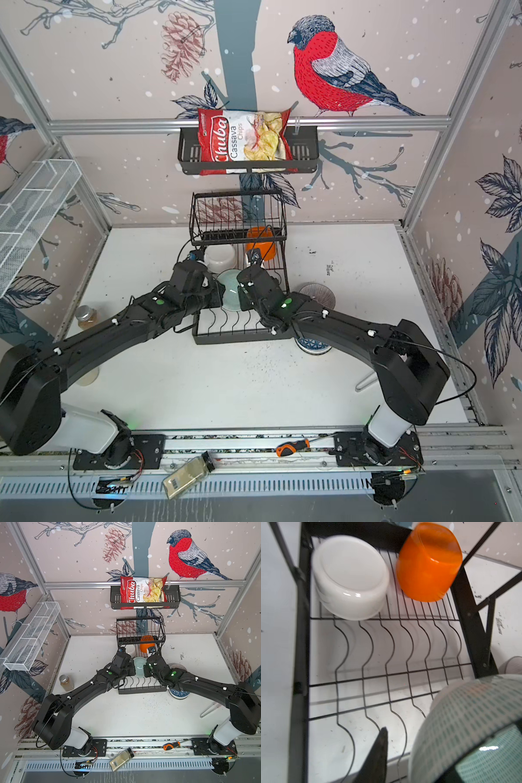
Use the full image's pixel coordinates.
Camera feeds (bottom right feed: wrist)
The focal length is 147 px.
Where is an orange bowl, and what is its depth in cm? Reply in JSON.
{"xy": [429, 563], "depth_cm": 22.8}
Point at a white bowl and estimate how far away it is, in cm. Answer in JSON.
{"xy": [351, 576], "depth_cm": 19.5}
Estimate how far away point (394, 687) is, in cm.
23.3
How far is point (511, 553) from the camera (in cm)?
51.8
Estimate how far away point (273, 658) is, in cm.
20.1
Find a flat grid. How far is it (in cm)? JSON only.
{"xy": [423, 610], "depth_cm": 29.5}
